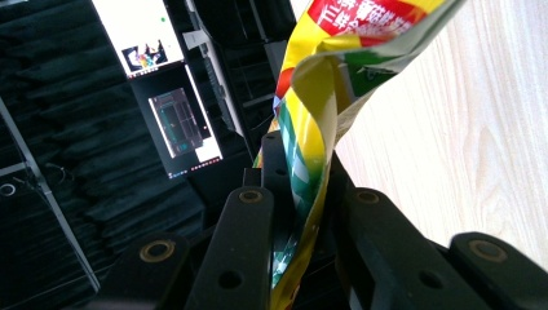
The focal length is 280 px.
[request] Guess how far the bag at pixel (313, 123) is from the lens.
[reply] 0.07 m
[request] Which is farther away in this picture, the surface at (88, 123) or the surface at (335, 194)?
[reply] The surface at (88, 123)
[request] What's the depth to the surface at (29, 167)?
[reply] 1.87 m
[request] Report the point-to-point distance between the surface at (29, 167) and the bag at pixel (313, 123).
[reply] 2.44 m
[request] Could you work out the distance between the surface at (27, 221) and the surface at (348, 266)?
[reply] 2.57 m
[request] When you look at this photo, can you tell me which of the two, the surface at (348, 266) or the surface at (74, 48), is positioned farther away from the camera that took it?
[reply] The surface at (74, 48)
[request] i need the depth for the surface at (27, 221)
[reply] 1.93 m
